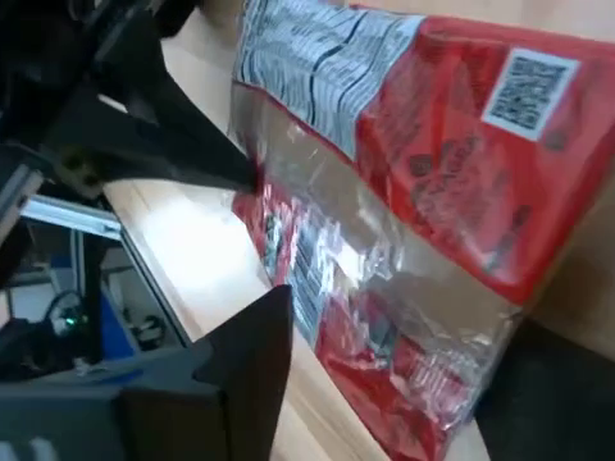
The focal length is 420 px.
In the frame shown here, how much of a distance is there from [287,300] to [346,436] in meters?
0.090

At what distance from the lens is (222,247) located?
0.244m

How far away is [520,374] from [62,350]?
0.679m

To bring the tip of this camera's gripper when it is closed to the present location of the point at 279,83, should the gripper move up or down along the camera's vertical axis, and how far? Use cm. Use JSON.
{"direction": "up", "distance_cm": 6.5}

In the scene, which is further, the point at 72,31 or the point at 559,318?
the point at 72,31

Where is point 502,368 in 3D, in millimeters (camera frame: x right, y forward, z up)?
(35, 72, -25)

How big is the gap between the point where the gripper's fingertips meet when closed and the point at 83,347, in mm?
634

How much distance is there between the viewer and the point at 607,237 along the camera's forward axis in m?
0.083

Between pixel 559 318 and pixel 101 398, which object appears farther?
pixel 559 318

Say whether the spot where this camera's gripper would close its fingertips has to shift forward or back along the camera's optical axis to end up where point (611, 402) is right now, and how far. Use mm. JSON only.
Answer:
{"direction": "back", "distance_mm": 58}

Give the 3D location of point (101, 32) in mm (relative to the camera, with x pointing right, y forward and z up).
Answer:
(-82, 171, 79)

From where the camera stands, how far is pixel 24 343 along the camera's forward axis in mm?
595

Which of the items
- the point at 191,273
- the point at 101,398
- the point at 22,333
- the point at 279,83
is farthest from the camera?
the point at 22,333

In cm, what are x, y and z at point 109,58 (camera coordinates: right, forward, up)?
(-7.5, 16.2, 6.6)

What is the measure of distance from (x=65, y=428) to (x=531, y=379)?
0.208 ft

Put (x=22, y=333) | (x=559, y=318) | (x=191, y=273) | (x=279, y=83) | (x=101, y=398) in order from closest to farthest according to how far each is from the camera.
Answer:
(x=101, y=398) < (x=559, y=318) < (x=279, y=83) < (x=191, y=273) < (x=22, y=333)

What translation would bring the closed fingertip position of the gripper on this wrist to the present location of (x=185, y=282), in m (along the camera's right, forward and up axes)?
(-0.105, 0.201, -0.019)

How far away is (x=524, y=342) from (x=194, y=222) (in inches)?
9.47

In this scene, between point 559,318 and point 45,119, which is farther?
point 45,119

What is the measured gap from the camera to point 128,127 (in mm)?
164

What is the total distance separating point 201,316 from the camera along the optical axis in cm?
28.3

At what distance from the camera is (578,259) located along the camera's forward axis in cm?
8.8

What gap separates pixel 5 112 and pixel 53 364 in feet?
1.823

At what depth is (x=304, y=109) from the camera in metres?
0.119

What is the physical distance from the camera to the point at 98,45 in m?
0.168

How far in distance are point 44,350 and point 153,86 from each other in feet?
1.887

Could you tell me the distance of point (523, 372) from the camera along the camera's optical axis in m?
0.066
